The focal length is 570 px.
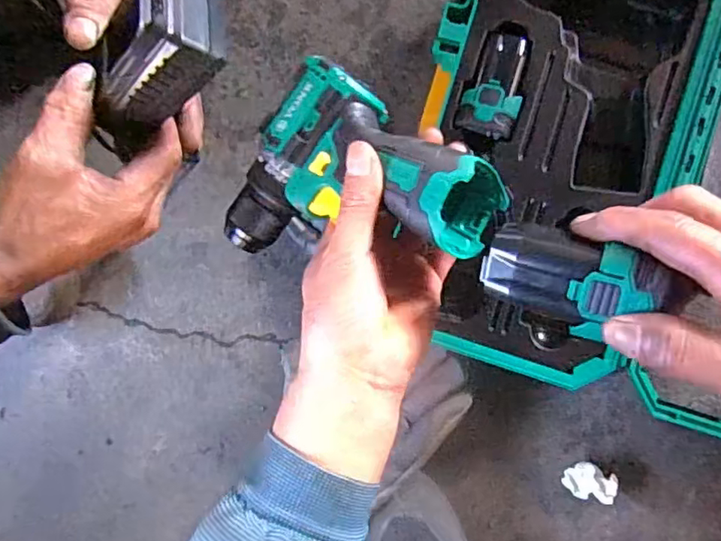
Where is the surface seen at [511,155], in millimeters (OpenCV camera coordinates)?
(131, -100, 489)

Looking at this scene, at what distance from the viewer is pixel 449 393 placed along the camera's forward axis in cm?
49.4

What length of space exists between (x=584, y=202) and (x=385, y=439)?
28.0 cm

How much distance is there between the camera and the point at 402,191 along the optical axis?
0.312 metres

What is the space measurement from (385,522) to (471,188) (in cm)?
32.6

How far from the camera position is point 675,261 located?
0.800 feet

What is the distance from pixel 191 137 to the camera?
0.409 meters

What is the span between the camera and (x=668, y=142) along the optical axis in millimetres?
463

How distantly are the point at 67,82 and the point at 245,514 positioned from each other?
26.6 cm

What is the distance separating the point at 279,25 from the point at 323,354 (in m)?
0.414

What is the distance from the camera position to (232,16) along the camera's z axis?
1.985 ft

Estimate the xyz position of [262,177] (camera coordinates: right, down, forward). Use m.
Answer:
(-0.065, -0.062, 0.385)

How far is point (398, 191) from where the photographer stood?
31.5 cm

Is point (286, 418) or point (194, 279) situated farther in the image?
point (194, 279)

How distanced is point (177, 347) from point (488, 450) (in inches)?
13.02

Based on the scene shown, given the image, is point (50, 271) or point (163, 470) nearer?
point (50, 271)

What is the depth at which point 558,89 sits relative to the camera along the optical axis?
482 mm

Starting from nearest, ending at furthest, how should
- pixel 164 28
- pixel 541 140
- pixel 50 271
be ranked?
1. pixel 164 28
2. pixel 50 271
3. pixel 541 140

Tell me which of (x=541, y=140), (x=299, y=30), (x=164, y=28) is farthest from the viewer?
(x=299, y=30)

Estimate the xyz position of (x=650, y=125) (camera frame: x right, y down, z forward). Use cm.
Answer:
(24.7, -12.3, 47.0)

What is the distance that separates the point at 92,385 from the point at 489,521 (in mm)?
426

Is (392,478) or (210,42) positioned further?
(392,478)

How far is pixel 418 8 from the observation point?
57.2 centimetres
